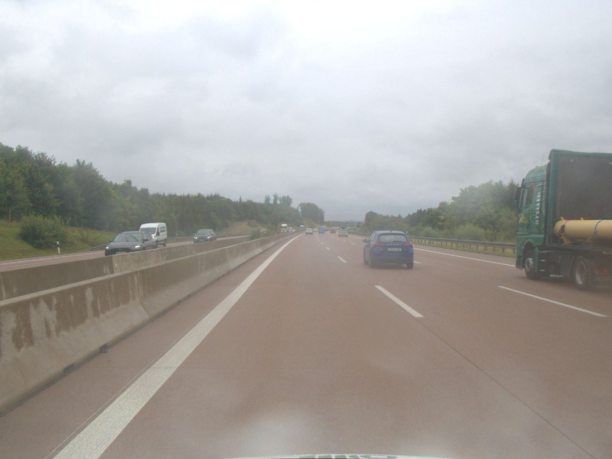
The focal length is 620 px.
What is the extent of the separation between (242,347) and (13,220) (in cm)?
7365

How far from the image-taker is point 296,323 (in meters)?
10.1

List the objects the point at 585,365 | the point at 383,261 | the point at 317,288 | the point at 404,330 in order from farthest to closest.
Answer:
the point at 383,261, the point at 317,288, the point at 404,330, the point at 585,365

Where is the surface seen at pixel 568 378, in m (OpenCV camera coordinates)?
(2.77, 1.50, 6.49)

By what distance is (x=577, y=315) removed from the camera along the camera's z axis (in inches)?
445

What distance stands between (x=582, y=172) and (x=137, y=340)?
13771 mm

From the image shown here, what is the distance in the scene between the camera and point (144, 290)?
10.3m

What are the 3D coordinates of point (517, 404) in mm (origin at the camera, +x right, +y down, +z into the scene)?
(1892, 1487, 5500)

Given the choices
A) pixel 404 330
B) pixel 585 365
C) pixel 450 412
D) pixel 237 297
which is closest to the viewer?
pixel 450 412

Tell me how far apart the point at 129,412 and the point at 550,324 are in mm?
7416

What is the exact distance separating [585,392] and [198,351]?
14.5 feet

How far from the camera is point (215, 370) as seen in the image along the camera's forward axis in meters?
6.78

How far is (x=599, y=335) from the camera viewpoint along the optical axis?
30.2ft

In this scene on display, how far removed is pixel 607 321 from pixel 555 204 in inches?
324

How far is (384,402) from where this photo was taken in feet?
18.3

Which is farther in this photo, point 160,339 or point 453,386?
point 160,339

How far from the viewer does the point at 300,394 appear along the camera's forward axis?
5.93m

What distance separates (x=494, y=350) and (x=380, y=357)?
1.59m

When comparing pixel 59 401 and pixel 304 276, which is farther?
pixel 304 276

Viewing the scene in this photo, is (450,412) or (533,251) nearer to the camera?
(450,412)

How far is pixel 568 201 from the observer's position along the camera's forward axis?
1721cm

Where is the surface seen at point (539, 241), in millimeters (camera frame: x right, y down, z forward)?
(7330, 375, 19302)

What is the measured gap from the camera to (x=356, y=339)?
8755mm
